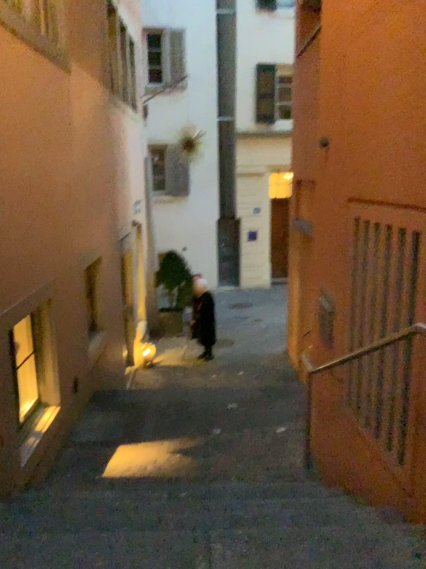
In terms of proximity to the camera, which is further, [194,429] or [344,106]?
[194,429]

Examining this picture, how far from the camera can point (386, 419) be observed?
103 inches

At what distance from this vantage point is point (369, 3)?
8.57ft

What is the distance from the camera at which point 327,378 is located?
351cm

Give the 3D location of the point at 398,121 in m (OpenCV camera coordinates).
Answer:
(0.84, -0.73, 2.35)

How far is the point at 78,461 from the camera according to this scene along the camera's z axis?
4.06 meters

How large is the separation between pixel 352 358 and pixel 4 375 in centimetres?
212

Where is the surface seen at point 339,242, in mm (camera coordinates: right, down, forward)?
(758, -252, 3139)

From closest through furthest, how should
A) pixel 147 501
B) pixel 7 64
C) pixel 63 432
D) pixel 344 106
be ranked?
pixel 147 501, pixel 344 106, pixel 7 64, pixel 63 432

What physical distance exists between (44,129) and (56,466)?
261 cm

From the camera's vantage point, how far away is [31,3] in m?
3.97

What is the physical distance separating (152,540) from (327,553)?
2.32ft

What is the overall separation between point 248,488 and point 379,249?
1.56 meters

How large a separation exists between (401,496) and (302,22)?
337cm

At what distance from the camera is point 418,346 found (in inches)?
89.2

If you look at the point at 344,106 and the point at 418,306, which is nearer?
the point at 418,306

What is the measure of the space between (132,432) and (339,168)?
2.98 metres

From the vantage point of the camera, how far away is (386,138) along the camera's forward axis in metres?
2.48

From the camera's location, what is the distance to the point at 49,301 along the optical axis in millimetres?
4359

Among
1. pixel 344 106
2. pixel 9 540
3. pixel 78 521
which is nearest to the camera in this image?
pixel 9 540

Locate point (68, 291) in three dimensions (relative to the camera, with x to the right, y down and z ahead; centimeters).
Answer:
(-137, 7, 498)

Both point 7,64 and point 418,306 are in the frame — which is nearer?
point 418,306

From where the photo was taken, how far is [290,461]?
4.05m
